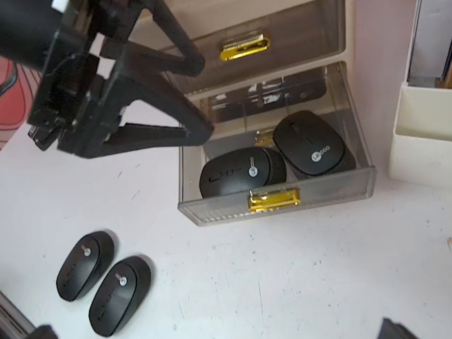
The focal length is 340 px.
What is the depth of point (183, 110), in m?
0.21
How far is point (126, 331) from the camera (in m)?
0.44
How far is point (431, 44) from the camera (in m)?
0.43
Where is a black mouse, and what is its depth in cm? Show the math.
Position in the image: (125, 284)
Edges: (101, 284), (138, 307)
Apparent size = sqrt((138 - 101)^2 + (307 - 284)^2) = 44 px
Physical size ≈ 5.9 cm
Distance from the camera = focal length * physical size / apparent size = 340 * 5.9 / 44 = 45.6 cm
